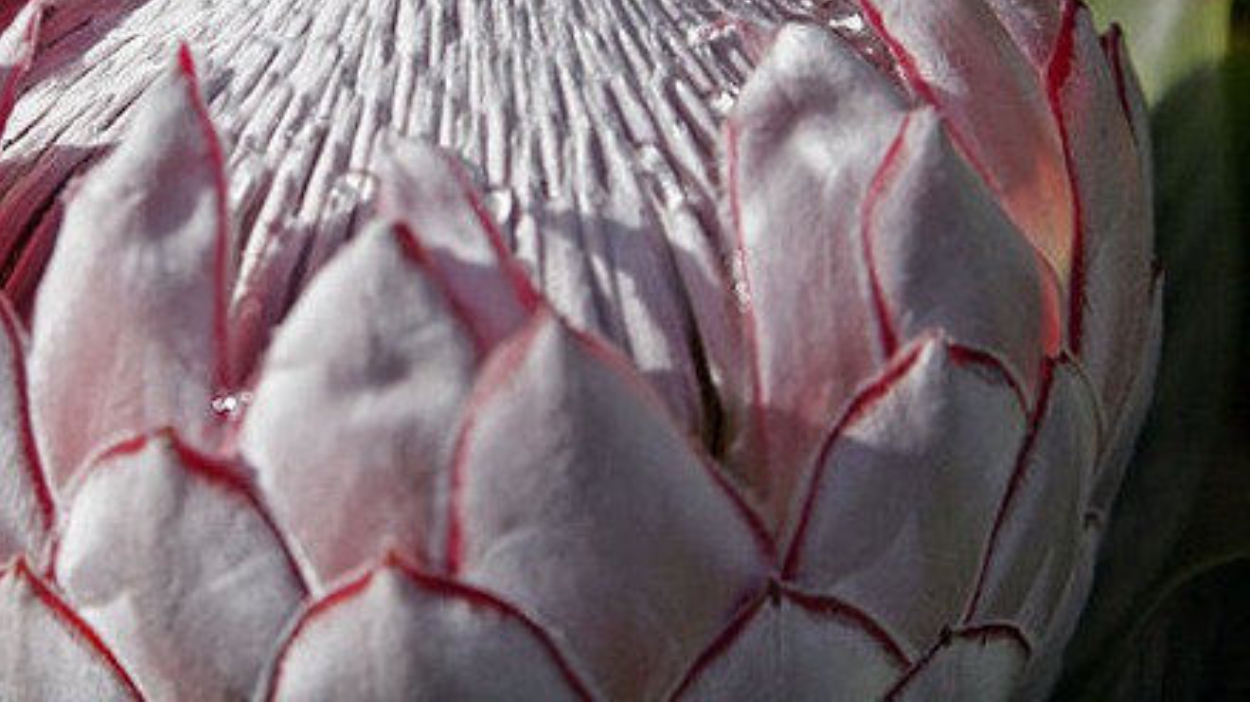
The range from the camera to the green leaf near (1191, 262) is 32.6 cm.
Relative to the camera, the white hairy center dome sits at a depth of 26.6 cm.
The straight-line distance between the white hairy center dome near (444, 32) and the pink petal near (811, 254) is 3.2 cm.
